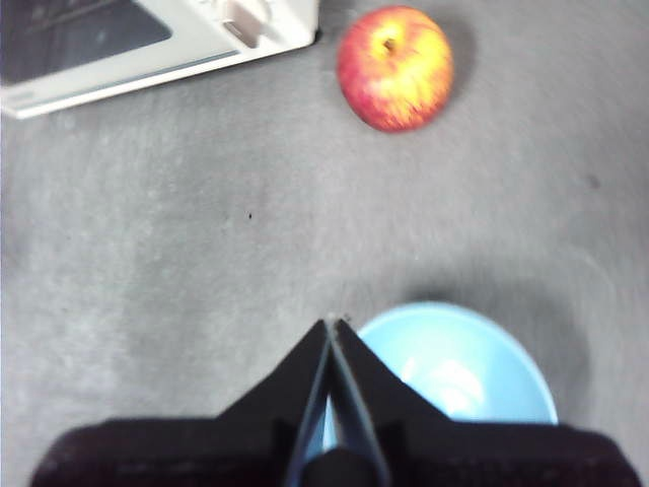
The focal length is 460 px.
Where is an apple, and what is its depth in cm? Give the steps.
Pixel: (393, 67)
Endpoints: (341, 87), (452, 50)
Span in the image = sqrt((452 - 341)**2 + (87 - 50)**2) = 117 px
Actual span ~ 7.3 cm
Distance from the camera = focal length * actual span / span in the image = 460 * 7.3 / 117 = 28.7 cm
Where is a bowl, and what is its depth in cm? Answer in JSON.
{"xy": [457, 367], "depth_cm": 27.7}
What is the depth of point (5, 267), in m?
0.50
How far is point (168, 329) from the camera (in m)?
0.39
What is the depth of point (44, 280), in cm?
46.7
